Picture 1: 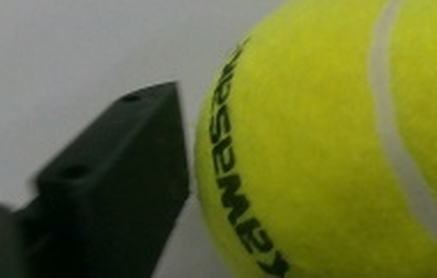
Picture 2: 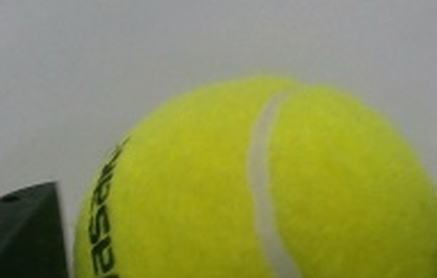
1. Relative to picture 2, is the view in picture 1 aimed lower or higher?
lower
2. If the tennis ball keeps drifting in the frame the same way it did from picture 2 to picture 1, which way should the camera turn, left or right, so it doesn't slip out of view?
right
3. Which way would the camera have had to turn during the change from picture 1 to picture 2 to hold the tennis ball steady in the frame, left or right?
left
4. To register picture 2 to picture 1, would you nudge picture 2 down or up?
up
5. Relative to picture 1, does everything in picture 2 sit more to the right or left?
left
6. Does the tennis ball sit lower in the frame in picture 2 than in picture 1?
yes
